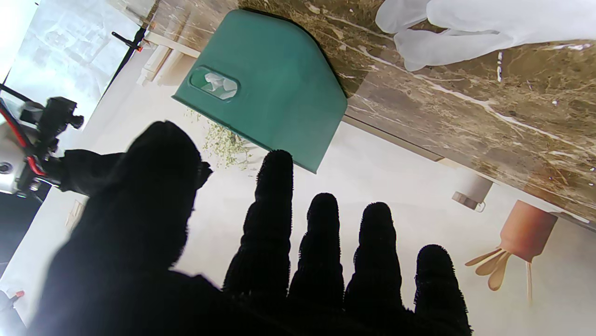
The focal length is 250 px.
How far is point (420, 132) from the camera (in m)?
0.427
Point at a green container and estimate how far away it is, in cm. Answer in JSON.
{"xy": [284, 110], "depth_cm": 31.1}
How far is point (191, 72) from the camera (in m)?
0.316
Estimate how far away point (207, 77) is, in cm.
30.2
